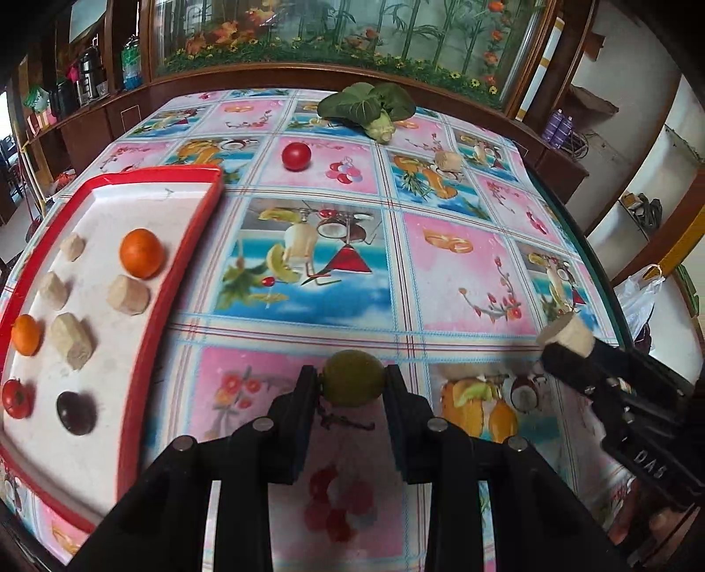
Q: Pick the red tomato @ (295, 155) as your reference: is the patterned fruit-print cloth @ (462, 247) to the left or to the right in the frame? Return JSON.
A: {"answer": "right"}
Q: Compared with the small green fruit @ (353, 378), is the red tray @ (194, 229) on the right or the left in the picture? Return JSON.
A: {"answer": "left"}
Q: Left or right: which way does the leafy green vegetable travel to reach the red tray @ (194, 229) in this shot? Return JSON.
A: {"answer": "left"}
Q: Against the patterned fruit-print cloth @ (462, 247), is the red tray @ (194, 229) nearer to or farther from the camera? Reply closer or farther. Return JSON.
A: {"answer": "closer"}
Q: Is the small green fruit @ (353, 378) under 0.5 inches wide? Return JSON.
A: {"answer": false}
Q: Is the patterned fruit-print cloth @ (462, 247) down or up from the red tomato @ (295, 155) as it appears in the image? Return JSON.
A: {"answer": "down"}
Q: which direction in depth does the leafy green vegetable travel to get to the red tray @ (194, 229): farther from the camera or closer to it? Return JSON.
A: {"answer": "closer"}
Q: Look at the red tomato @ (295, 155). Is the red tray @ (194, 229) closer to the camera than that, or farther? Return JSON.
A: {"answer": "closer"}
